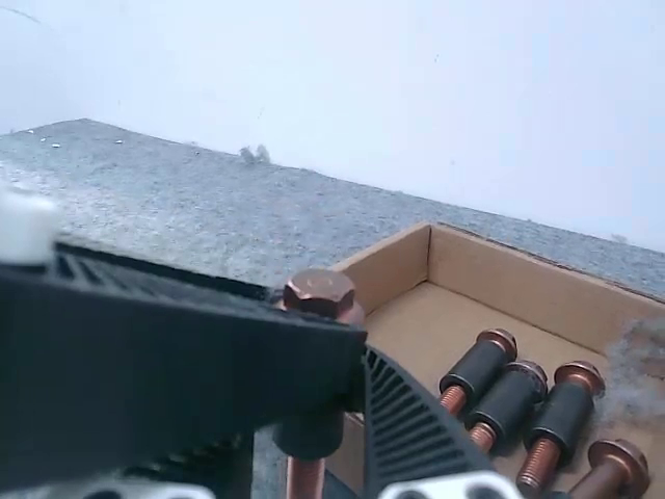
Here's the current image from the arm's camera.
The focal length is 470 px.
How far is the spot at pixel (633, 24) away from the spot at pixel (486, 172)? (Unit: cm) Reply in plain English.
Somewhere around 15.0 cm.
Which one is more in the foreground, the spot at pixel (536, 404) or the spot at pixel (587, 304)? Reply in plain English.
The spot at pixel (536, 404) is the nearer one.
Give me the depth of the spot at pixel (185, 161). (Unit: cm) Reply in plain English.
Looks like 51.7 cm.
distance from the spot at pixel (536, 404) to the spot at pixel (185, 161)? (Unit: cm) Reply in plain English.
Estimated: 43.7 cm.
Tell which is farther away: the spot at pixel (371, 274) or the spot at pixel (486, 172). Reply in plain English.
Farther: the spot at pixel (486, 172)
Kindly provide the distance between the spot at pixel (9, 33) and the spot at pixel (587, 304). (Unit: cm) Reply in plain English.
Roughly 79.2 cm in a straight line.
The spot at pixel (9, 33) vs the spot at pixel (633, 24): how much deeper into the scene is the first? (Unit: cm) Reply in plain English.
Depth difference is 31.5 cm.
